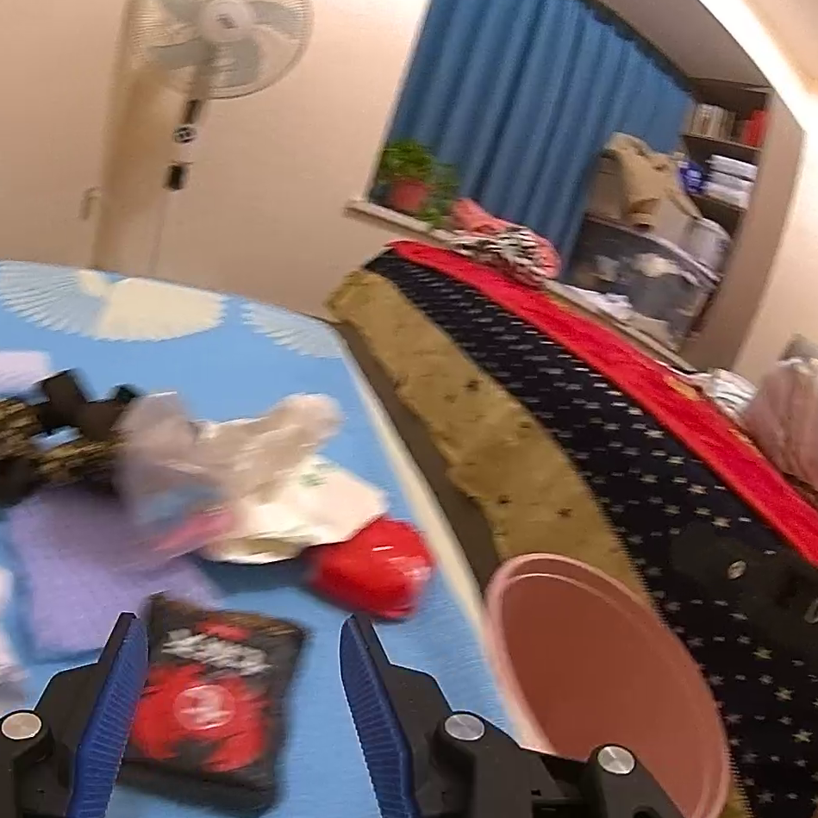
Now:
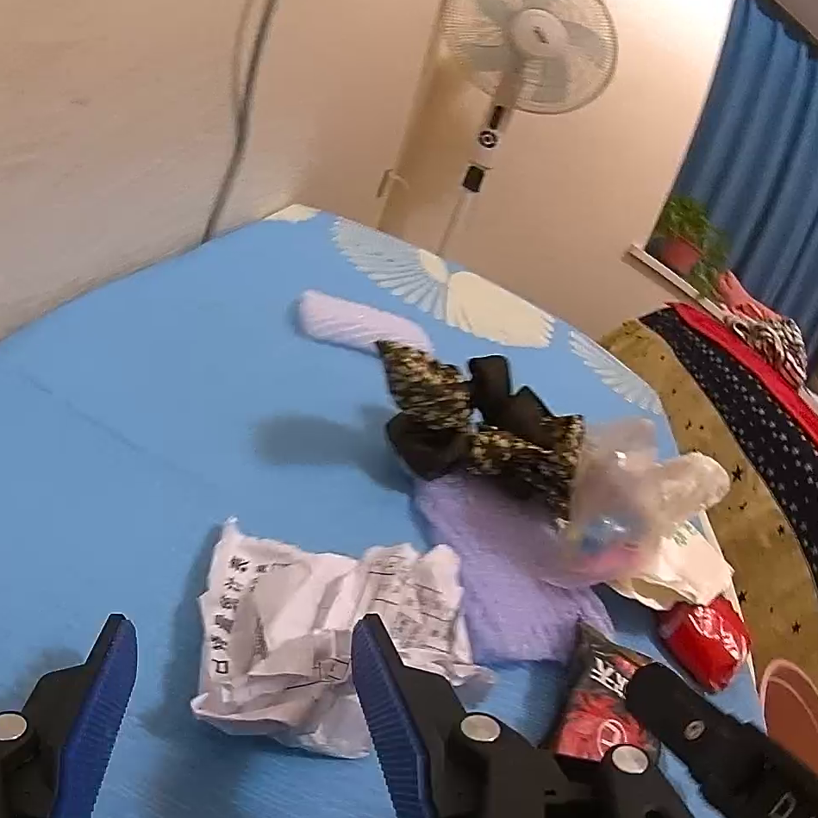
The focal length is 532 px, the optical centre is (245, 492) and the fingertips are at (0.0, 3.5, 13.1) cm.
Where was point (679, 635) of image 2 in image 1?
[327, 577]
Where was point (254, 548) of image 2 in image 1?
out of view
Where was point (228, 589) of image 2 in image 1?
out of view
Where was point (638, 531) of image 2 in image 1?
[204, 497]
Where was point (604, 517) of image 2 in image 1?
[160, 494]
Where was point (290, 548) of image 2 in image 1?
out of view
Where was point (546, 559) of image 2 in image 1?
[126, 548]
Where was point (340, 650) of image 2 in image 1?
out of view
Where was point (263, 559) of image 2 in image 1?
out of view
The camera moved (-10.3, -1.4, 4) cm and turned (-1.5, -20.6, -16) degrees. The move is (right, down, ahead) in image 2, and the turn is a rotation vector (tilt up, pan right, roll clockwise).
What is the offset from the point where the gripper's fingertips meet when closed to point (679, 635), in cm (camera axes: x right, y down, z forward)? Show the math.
Match in image 1: (327, 577)
Lens distortion: too large to triangulate
Estimated depth ≈ 19.4 cm
Right of the camera ≈ 21.9 cm
Down from the camera ≈ 7.2 cm
Offset = (right, down, depth) − fingertips = (21.9, 7.2, 19.4) − (0.0, 3.5, 13.1) = (21.9, 3.7, 6.3) cm
Is that point where the fingertips would close? no
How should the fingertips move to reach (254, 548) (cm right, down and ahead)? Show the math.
Match in image 1: out of view, so can't triangulate
Estimated depth ≈ 17.7 cm
Right of the camera = (x − centre x) × depth ÷ focal length = (254 − 245) × 17.7 ÷ 532 = 0.3 cm
Down from the camera = (y − centre y) × depth ÷ focal length = (548 − 492) × 17.7 ÷ 532 = 1.9 cm
Offset = (right, down, depth) − fingertips = (0.3, 1.9, 17.7) − (0.0, 3.5, 13.1) = (0.3, -1.6, 4.6) cm
Is that point where the fingertips would close? no
